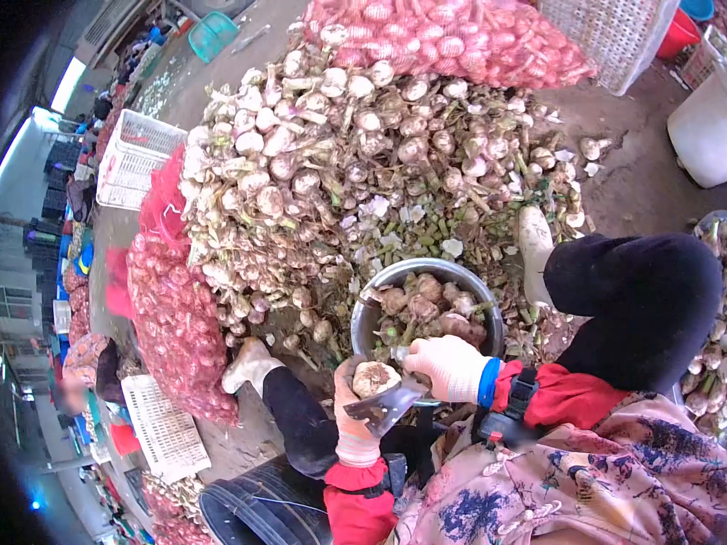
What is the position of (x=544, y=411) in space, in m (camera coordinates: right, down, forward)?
(0.195, 0.155, 0.235)

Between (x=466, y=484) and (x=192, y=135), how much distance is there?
70.2 centimetres

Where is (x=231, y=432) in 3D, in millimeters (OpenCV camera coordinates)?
(-607, 678, 989)

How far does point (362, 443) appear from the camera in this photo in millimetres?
304

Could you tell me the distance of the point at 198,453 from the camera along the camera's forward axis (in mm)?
1001

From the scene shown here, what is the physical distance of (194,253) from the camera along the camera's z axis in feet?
2.215

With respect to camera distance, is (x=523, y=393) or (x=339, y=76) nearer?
(x=523, y=393)

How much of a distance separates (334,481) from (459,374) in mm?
217

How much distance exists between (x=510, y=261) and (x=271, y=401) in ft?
2.320

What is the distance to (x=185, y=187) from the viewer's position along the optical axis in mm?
530

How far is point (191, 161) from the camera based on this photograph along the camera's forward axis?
0.401 meters

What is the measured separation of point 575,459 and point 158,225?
3.151ft

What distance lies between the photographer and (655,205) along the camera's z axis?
1.548ft

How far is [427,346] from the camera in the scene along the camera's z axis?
372 millimetres

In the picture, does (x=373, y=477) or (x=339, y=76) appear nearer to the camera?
(x=373, y=477)

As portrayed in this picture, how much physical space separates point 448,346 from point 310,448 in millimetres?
380

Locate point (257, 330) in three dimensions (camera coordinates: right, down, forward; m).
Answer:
(-0.371, 0.194, 0.911)

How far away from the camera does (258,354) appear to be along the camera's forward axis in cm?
83.3

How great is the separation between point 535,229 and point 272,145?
1.901ft

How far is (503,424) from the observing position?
0.266 meters
